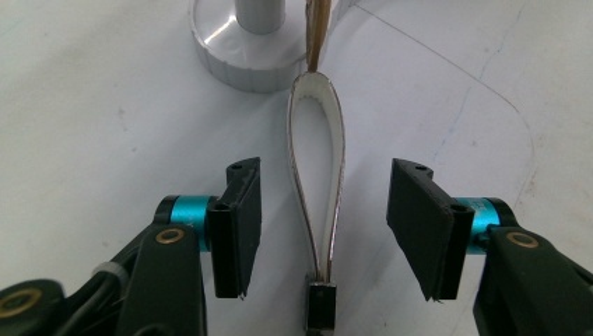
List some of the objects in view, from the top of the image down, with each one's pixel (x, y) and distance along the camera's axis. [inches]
1. white round stand: [251, 48]; 4.7 in
2. metal strip loop: [309, 84]; 4.9 in

